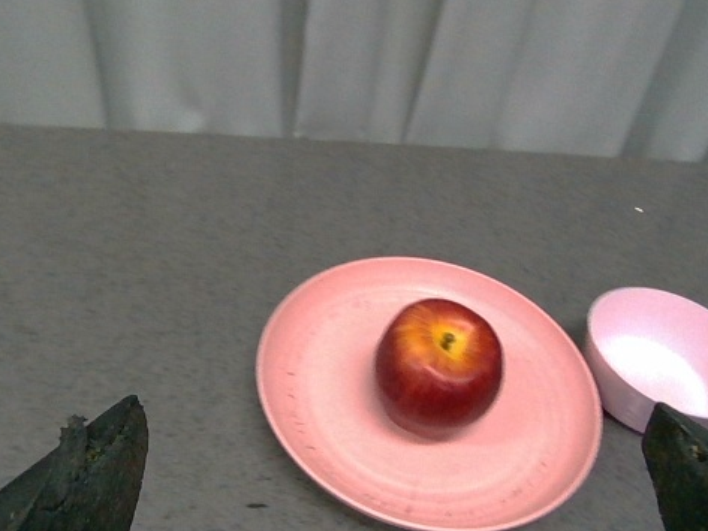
Operator: Estimate depth: the spot at pixel [627, 20].
Robot: Roughly 0.630 m.
Operator: please estimate depth for the spot at pixel [657, 458]
Robot: Around 0.094 m.
Operator: Who's closer to the camera, the spot at pixel [324, 199] or the spot at pixel [701, 91]?
Robot: The closer one is the spot at pixel [324, 199].
